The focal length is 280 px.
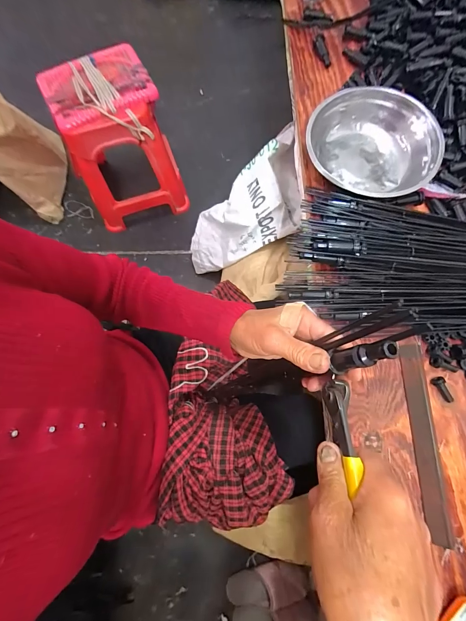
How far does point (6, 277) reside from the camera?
0.217m

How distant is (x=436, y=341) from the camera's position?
439 millimetres

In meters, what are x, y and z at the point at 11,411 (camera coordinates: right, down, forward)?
(-0.146, 0.067, 0.185)

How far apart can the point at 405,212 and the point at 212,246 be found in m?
0.814

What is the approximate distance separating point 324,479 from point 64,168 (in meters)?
1.730

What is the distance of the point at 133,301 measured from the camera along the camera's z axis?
38.3 centimetres

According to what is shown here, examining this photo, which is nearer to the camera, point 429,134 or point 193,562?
point 429,134

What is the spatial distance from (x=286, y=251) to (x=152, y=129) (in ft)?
2.187

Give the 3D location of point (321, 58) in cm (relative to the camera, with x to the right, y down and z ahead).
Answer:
(18.8, -53.6, 59.7)

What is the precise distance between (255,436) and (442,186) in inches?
22.32

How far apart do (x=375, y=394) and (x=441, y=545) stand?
0.202m

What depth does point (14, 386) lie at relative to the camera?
7.57 inches

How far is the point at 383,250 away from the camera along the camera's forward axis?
42.4cm

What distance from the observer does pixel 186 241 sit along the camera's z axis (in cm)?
147.9

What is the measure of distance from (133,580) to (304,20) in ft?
5.764

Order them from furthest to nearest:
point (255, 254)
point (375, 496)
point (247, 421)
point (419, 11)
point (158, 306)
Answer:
point (255, 254) → point (419, 11) → point (247, 421) → point (158, 306) → point (375, 496)

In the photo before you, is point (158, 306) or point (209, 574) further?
point (209, 574)

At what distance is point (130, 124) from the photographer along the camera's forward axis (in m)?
0.935

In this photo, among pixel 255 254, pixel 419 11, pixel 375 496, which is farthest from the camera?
pixel 255 254

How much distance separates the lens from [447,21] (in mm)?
576

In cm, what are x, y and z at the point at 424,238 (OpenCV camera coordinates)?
(29.5, -11.1, 43.2)

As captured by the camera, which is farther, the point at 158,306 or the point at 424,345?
the point at 424,345

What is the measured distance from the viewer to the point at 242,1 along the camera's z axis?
67.71 inches
